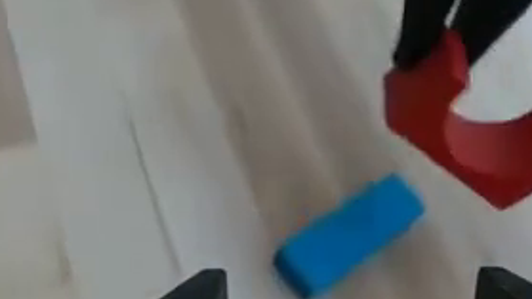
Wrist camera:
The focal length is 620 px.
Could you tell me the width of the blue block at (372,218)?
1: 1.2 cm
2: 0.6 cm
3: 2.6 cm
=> 3
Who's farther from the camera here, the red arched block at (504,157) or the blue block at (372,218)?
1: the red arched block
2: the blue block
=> 2
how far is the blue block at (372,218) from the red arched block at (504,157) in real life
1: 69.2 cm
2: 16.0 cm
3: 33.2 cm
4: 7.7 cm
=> 4
